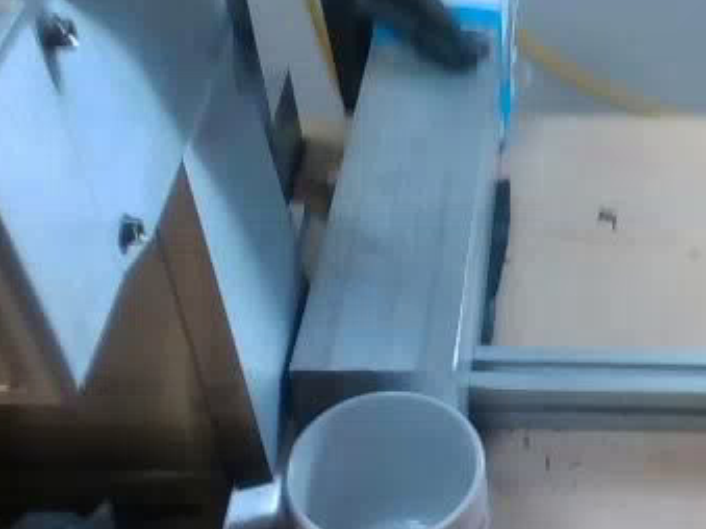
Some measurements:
Query: How far from the spot at (150, 463) is the spot at (436, 40) in cm?
Result: 32.2 cm
Query: I'd like the distance from the camera to the spot at (38, 30). [cm]
Result: 36.1 cm
Query: Could you check if the spot at (607, 457) is closer to the camera than 100 cm? Answer yes or no.
Result: Yes
Query: The spot at (538, 259) — depth in cm?
Result: 73.8 cm
Query: Compute the depth of the spot at (150, 463) in camera coordinates. [cm]
Result: 57.7 cm
